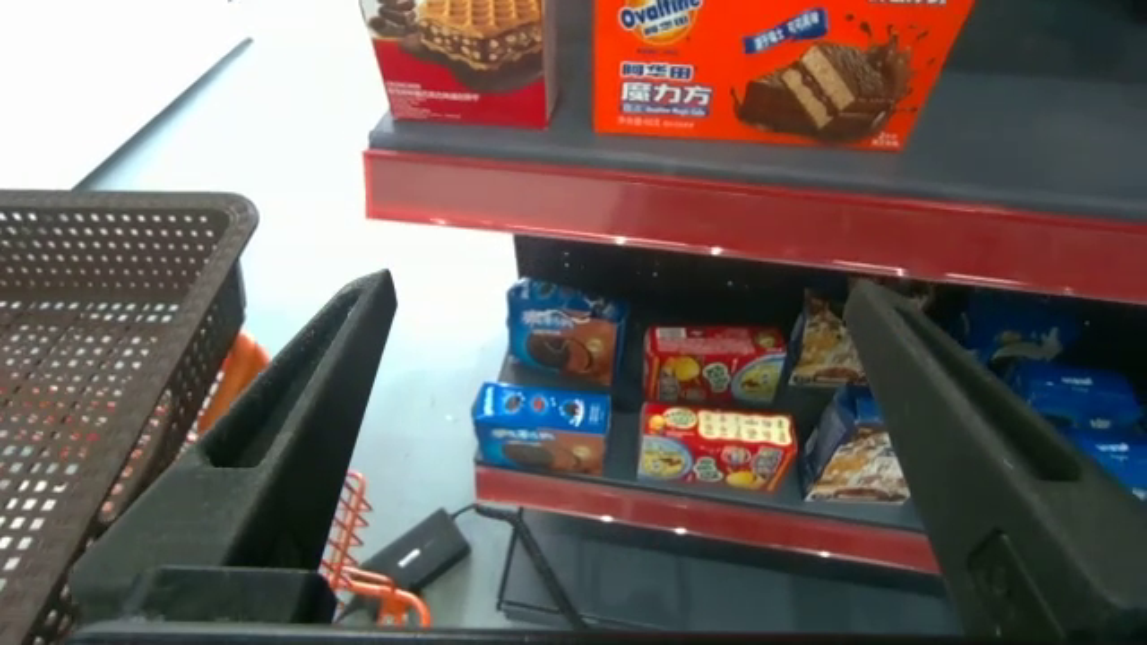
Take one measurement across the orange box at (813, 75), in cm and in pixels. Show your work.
Physical size ≈ 17.3 cm
Endpoints: (595, 75), (938, 75)
Apparent size = 938 − 595 = 343 px
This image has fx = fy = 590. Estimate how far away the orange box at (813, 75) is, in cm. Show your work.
Distance from the camera = focal length × physical size ÷ apparent size = 590 × 17.3 ÷ 343 = 29.8 cm
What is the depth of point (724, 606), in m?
0.992
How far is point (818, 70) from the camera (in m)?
0.298
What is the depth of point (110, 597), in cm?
6.4
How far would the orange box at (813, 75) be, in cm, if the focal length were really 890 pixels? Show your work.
Distance from the camera = focal length × physical size ÷ apparent size = 890 × 17.3 ÷ 343 = 44.9 cm
